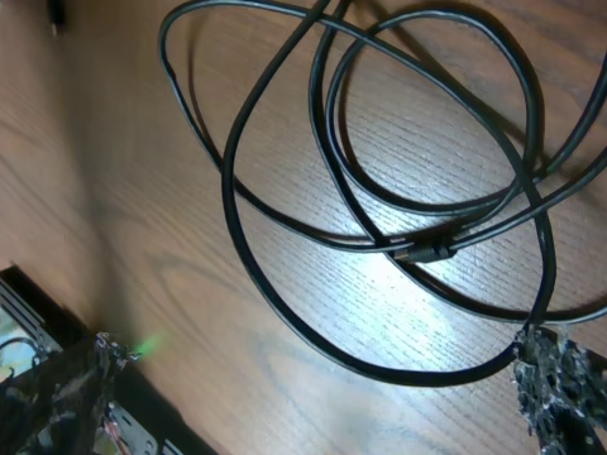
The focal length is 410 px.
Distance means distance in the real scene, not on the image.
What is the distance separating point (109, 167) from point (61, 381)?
29.6 centimetres

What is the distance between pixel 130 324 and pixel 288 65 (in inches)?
12.01

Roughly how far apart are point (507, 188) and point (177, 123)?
0.21 metres

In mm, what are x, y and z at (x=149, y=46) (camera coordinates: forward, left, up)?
(272, 103, 122)

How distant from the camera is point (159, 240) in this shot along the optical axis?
13.17 inches

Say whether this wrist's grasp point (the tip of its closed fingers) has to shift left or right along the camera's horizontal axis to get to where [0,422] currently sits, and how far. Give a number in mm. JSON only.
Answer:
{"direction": "left", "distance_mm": 46}

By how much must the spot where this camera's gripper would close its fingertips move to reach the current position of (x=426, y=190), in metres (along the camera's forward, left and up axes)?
(0.112, -0.063, 0.053)

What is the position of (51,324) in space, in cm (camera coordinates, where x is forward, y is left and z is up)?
(46.1, 28.6, -11.0)

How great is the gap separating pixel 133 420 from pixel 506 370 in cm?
35.9

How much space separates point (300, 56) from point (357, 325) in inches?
6.36

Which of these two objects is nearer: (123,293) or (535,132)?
(535,132)

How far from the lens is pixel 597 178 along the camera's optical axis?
16.7 cm

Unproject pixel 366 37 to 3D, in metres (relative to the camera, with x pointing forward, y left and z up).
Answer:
(0.183, -0.028, 0.085)

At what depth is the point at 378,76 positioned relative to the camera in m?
0.20

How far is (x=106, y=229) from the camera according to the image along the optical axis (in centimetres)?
37.1

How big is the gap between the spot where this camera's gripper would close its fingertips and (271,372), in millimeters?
235

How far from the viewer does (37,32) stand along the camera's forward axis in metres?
0.33

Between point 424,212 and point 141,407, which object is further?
point 141,407

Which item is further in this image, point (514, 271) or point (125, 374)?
point (125, 374)

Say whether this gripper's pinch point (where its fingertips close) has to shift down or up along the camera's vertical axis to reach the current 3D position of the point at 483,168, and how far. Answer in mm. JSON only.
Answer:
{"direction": "up", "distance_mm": 62}

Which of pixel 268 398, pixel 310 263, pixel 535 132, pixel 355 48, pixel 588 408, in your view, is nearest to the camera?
pixel 588 408

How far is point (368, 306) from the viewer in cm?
24.8

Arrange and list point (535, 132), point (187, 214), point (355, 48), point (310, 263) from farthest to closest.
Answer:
point (187, 214), point (310, 263), point (355, 48), point (535, 132)

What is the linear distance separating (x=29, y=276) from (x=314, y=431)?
15.74 inches

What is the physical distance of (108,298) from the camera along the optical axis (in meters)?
0.41

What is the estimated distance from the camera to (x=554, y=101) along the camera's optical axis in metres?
0.17

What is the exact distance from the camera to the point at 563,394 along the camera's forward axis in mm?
79
